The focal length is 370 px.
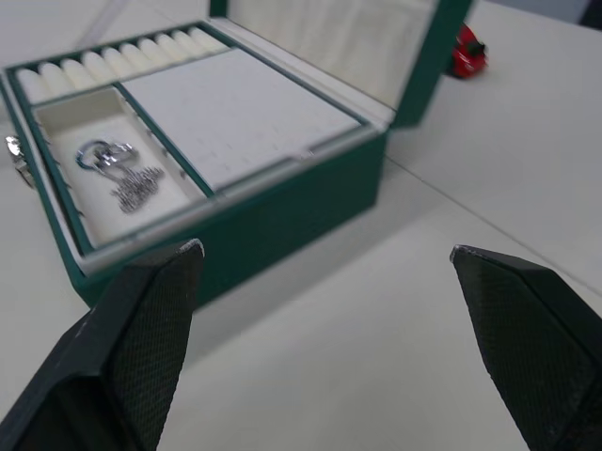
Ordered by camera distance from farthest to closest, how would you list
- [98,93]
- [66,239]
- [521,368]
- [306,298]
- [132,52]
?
[132,52]
[98,93]
[306,298]
[66,239]
[521,368]

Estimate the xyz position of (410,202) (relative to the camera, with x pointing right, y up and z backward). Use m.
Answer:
(0.074, 0.015, -0.247)

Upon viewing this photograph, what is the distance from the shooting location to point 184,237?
15.9cm

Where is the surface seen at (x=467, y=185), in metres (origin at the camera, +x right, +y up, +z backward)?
(0.117, 0.027, -0.257)

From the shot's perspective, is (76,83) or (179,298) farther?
(76,83)

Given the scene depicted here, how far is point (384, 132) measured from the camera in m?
0.202

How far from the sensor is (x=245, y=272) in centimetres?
20.0

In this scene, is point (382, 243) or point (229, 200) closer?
point (229, 200)

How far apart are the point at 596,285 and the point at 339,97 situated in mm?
179

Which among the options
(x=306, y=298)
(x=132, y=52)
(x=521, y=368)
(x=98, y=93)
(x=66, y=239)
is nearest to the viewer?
(x=521, y=368)

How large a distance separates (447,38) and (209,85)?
0.144 m

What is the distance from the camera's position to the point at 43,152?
0.192 metres

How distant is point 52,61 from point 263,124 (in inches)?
7.46

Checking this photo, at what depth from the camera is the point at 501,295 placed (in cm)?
7.9

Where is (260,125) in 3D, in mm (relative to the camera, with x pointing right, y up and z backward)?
(-22, 55, -204)

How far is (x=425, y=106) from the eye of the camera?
0.203 m

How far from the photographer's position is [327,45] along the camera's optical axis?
24.5 centimetres

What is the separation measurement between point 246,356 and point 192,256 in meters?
0.100

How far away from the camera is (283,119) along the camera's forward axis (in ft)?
0.681

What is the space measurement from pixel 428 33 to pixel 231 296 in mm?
166

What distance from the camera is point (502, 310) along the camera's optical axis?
7.9cm

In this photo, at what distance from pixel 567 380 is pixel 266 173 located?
13.9cm

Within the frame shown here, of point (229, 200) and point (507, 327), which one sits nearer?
point (507, 327)
